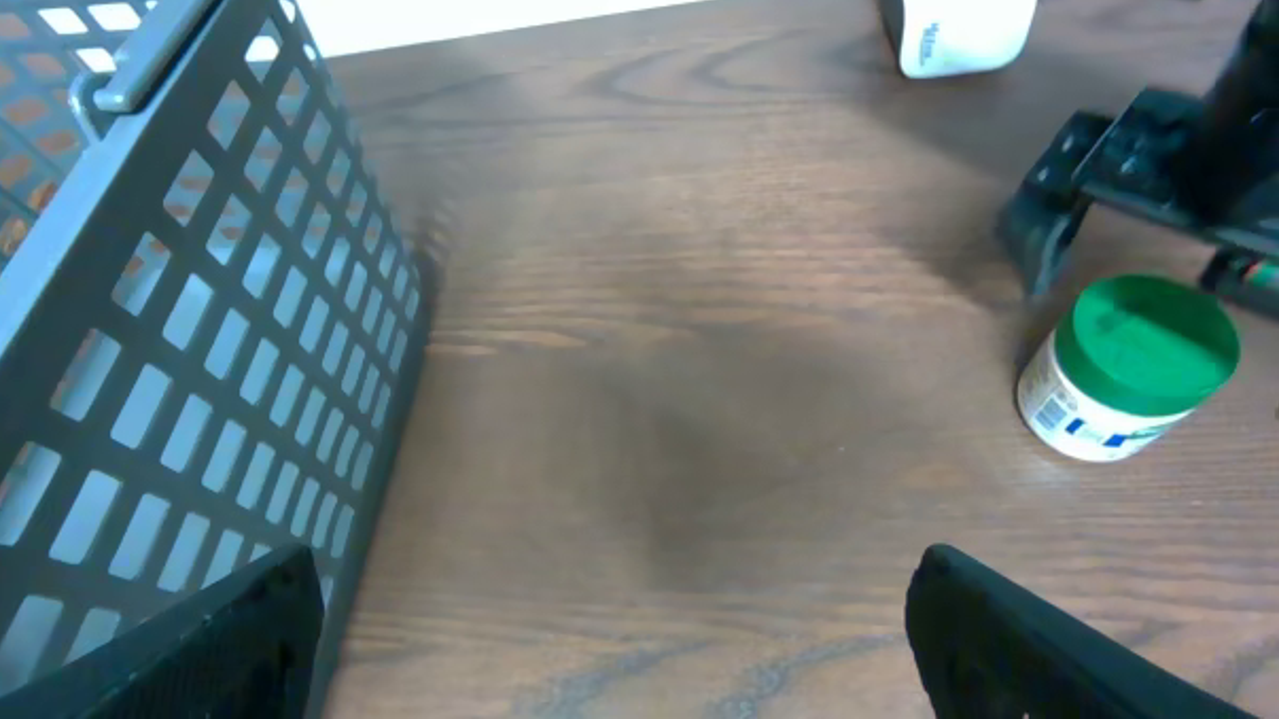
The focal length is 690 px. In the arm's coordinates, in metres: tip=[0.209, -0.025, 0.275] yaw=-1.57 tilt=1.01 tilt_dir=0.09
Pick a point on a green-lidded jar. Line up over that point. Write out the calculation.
Green-lidded jar: at (1140, 355)
Where the gripper would land: (690, 708)
Offset right in the image: about 0.207 m
Offset up in the image: about 0.130 m
Image right, in the arm's axes = (cos(yaw), sin(yaw)) = (cos(-1.57), sin(-1.57)) = (0.001, -1.000)
Image up, in the arm's axes = (-sin(yaw), cos(yaw)) = (1.000, 0.001)
Move = offset right * image right + offset up * image up = 0.207 * (0.001, -1.000) + 0.130 * (1.000, 0.001) = (0.130, -0.207) m
New position = tip + move = (0.209, -0.025) + (0.130, -0.207) = (0.339, -0.232) m
Length of the move = sqrt(0.130^2 + (-0.207)^2) = 0.244 m
Lined up already (within 0.02 m)? 0.244 >= 0.02, so no
